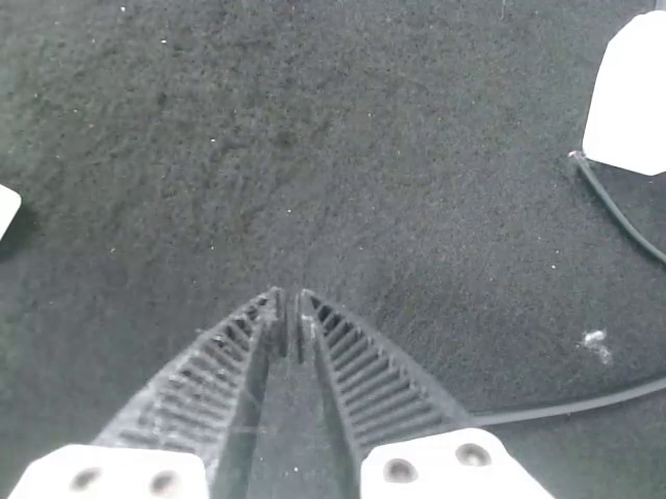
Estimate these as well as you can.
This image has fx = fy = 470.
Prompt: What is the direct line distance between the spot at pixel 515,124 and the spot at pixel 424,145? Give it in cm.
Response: 3.5

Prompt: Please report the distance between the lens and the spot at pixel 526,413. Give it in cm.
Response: 15.7

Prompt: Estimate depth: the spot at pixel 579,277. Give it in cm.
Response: 16.5

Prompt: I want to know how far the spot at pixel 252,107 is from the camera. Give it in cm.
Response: 18.0

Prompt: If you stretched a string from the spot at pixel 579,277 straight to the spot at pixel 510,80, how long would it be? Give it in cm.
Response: 7.6

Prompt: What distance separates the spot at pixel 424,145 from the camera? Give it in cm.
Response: 17.5

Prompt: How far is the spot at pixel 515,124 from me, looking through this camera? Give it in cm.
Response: 17.5

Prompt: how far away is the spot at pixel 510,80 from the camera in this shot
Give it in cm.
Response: 17.8

